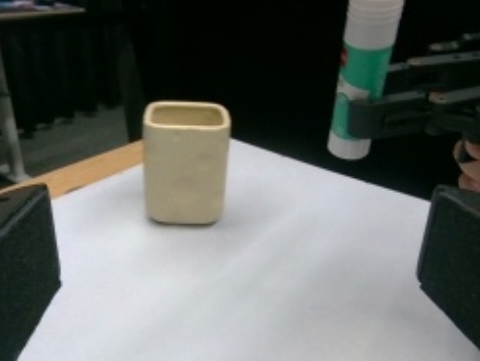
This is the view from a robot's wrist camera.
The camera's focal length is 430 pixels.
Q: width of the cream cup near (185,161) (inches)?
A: Roughly 3.1 in.
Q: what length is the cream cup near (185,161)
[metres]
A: Roughly 0.129 m.
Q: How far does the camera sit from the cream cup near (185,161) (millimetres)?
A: Roughly 399 mm.
